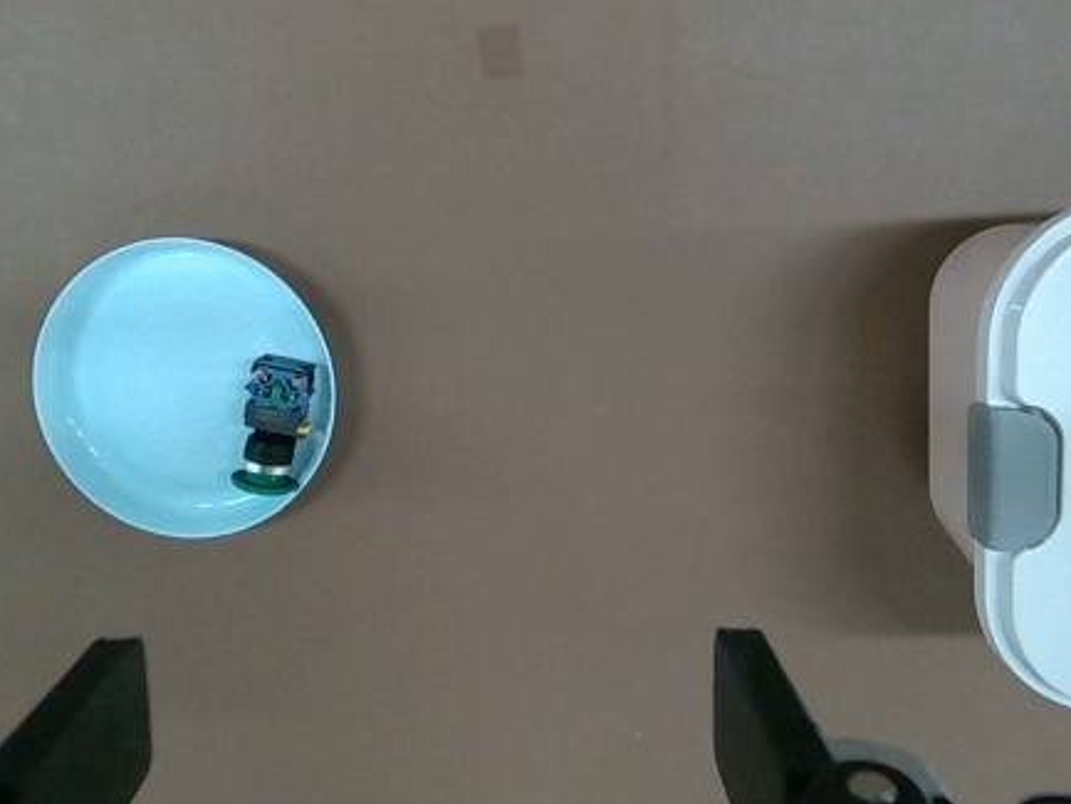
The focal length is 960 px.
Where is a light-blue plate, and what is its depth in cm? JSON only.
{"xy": [152, 337], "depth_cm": 58.6}
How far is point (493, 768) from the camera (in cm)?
61.6
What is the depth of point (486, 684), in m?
0.61
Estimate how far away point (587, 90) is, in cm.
55.3
